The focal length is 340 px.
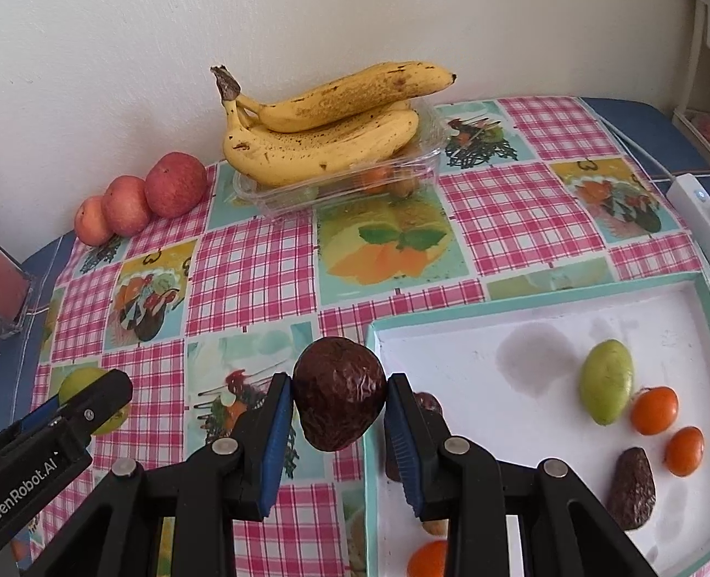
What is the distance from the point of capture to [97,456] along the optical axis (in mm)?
223

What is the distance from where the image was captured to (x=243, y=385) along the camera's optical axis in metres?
0.238

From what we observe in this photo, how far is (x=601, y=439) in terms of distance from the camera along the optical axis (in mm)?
162

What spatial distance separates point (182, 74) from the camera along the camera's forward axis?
29.4 cm

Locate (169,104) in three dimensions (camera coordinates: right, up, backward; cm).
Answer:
(-22.2, 22.7, -32.0)

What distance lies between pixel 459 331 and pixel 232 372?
17.1 cm

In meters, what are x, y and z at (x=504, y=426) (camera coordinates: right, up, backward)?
(0.095, -0.086, -0.185)

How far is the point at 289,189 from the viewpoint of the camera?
24.8cm

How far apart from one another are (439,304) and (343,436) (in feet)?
0.472

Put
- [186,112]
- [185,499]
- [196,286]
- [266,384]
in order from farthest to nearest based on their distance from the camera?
[186,112] → [196,286] → [266,384] → [185,499]

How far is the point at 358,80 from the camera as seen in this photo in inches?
9.69

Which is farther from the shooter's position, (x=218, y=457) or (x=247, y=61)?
(x=247, y=61)

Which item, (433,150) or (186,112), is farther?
(186,112)

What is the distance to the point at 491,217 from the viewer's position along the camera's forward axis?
0.262m

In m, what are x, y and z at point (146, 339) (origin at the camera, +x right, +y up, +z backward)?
(-0.198, -0.048, -0.274)

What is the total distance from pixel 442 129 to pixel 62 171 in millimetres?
527

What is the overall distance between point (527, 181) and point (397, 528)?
30.6 cm

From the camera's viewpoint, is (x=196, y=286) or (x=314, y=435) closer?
(x=314, y=435)

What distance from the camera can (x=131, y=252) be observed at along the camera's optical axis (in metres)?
0.347

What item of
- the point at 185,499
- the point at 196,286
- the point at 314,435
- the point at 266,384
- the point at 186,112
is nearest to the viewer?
the point at 185,499

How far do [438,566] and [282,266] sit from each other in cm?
24.8

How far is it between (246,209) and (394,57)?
0.241 m

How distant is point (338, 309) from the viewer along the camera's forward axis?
0.816ft
